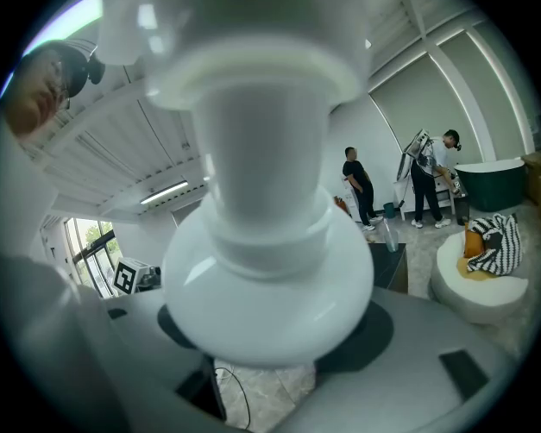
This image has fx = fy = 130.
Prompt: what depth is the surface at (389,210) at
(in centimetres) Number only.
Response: 202.1

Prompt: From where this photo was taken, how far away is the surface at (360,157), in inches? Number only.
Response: 96.2

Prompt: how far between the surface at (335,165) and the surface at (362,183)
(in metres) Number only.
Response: 1.217

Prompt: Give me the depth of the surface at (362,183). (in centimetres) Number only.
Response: 211.3

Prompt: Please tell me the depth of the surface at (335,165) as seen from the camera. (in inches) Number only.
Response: 121.6

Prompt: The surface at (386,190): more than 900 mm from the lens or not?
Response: yep

